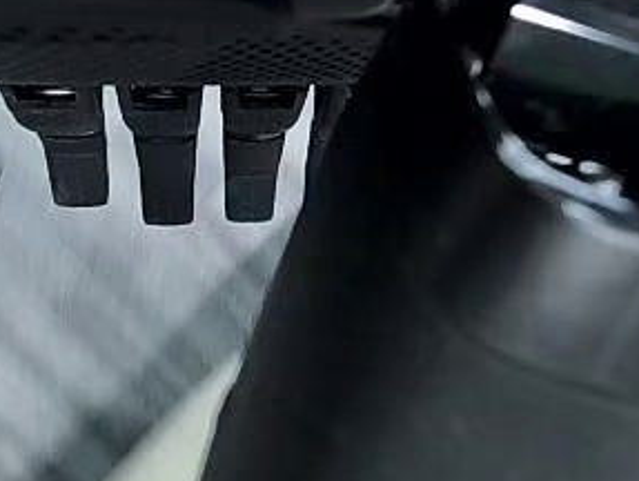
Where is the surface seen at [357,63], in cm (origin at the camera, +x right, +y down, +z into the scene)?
(0.5, -2.3, 8.8)

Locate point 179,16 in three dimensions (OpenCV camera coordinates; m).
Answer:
(-0.015, -0.023, 0.067)

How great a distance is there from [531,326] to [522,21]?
0.02 meters

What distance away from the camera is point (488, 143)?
0.178ft

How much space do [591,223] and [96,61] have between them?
6.0 cm

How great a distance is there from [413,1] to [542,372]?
0.04 metres

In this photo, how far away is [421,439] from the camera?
6.4 cm

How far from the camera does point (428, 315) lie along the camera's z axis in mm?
61

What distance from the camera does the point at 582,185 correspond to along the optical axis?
5.3cm

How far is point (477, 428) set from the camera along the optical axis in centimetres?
6.2

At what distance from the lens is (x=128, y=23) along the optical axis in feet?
0.23

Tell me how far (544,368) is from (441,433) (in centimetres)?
1.1

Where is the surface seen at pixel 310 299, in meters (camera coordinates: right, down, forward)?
(-0.001, 0.006, 0.071)

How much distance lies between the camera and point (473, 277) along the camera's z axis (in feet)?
0.19

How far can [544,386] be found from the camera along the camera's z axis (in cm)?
5.8

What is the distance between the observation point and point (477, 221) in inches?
2.22
